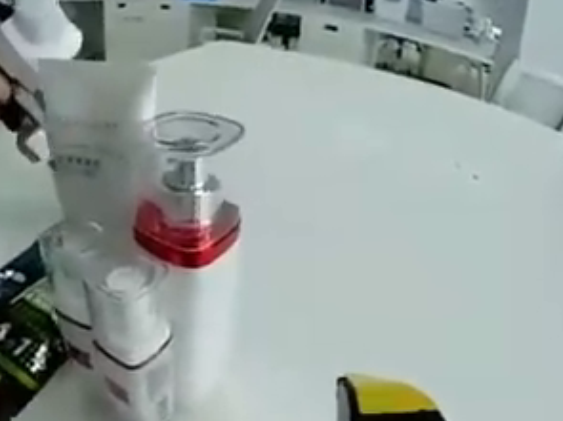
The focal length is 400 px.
How far is point column 476, row 395 from where the picture was taken? Roughly is fine. Say it as you would aloud.
=> Two hundred forty-seven millimetres.
How far is point column 33, row 193 from where the picture was taken? Roughly is fine. Say it as you would aloud.
=> Three hundred sixty-seven millimetres.
How far is point column 478, row 307 from where the picture was taken? Roughly is fine. Say it as you would aloud.
=> Three hundred twenty-four millimetres.
How far is point column 447, row 334 from where the picture was taken? Roughly is fine. Say it as you would aloud.
=> Two hundred ninety-four millimetres.
